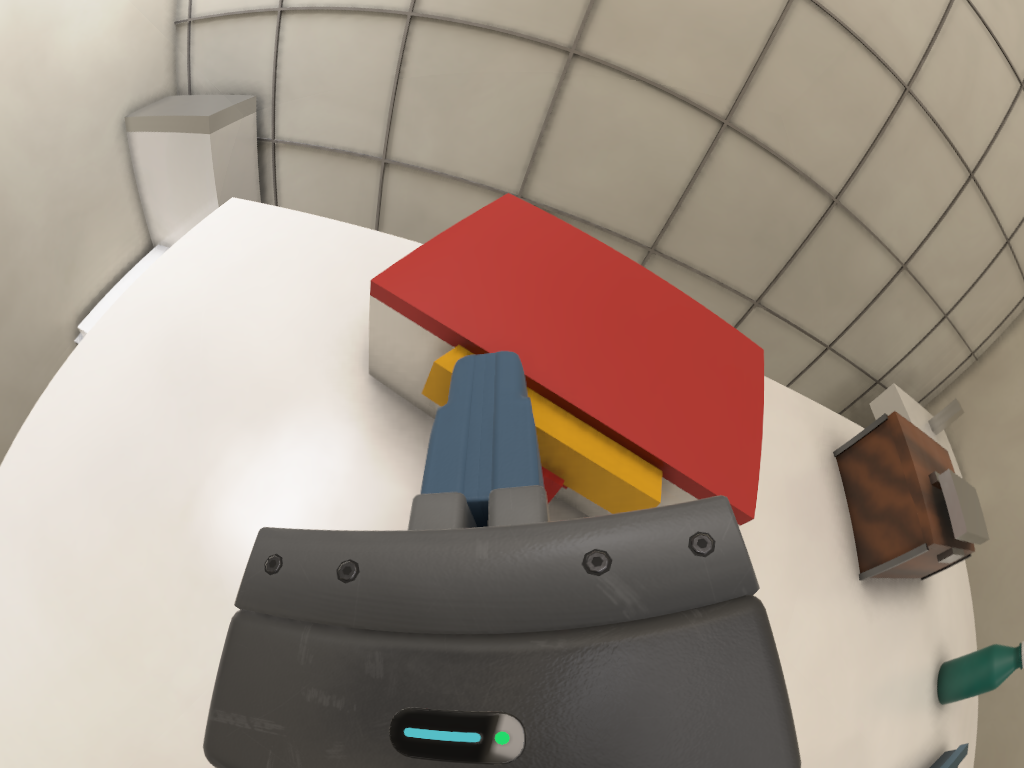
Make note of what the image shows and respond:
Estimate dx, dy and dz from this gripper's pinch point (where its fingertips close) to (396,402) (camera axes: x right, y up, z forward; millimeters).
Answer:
(-58, -5, 81)

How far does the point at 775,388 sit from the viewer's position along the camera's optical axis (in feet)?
1.096

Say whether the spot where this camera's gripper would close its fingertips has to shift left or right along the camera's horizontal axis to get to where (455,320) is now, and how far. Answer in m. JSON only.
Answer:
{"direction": "left", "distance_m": 0.019}

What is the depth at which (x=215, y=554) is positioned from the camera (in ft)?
0.440

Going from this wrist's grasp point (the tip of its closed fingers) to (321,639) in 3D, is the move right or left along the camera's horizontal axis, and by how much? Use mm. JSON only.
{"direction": "left", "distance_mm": 26}

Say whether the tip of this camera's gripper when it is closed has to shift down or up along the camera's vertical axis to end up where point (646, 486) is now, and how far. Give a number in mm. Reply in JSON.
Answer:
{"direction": "down", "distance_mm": 34}

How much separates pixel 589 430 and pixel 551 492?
29 mm

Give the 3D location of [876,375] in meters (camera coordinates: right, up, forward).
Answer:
(1.124, 0.026, 0.863)

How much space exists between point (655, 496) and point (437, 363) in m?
0.096

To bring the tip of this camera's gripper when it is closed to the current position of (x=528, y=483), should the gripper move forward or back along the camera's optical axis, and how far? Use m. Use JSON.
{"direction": "back", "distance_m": 0.051}

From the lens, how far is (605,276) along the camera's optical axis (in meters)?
0.215

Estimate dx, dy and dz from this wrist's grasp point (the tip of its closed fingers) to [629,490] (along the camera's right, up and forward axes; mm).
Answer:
(49, -35, 8)

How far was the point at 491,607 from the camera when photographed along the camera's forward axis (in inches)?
2.15

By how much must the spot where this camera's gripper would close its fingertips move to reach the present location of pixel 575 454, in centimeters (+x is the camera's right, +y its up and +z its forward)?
(2.8, -2.1, 1.0)

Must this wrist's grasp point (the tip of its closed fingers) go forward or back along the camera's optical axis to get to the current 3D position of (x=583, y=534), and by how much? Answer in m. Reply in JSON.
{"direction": "back", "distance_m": 0.069}

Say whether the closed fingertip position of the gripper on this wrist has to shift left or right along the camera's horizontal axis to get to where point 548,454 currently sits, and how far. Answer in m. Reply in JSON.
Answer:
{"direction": "right", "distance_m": 0.019}

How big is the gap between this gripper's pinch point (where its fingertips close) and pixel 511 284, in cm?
7.7

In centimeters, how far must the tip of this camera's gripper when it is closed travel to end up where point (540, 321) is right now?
6.0

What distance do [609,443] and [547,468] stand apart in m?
0.028

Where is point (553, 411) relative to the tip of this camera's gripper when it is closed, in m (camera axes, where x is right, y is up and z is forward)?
(0.021, -0.006, 0.024)
